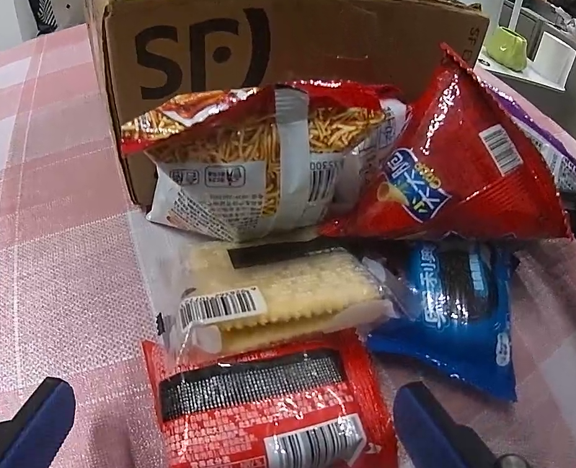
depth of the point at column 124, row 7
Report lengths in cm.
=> 12.4 centimeters
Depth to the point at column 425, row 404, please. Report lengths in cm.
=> 9.3 centimeters
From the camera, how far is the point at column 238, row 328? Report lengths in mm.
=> 126 millimeters
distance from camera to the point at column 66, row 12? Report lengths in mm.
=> 1850 millimeters
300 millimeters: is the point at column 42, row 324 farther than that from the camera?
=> no
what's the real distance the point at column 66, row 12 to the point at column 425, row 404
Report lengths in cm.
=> 271.6 centimeters
